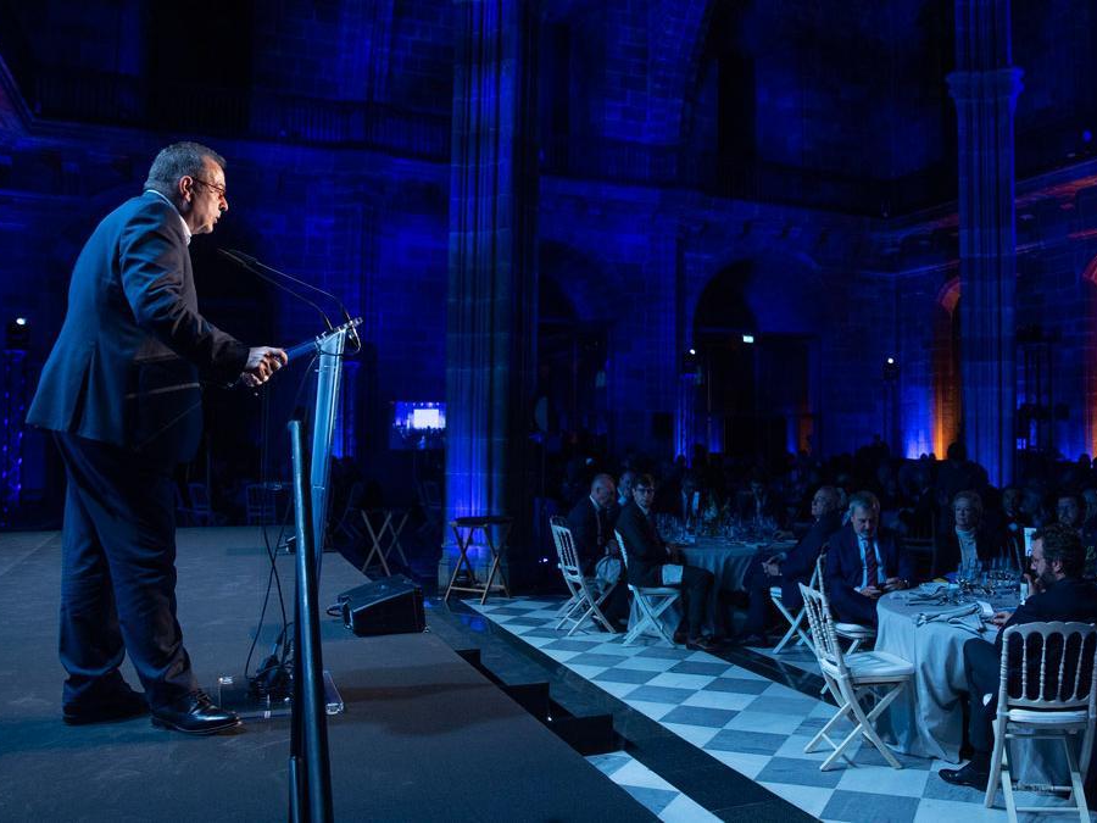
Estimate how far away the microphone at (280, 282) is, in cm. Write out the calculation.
Edge pixels: (222, 246), (332, 328)
Actual size across the view ~ 40.4 cm
Apparent size = sqrt((332 - 222)**2 + (328 - 246)**2) = 137 px
Focal length ~ 950 px
Distance from the camera = focal length * actual size / apparent size = 950 * 40.4 / 137 = 280.1 cm
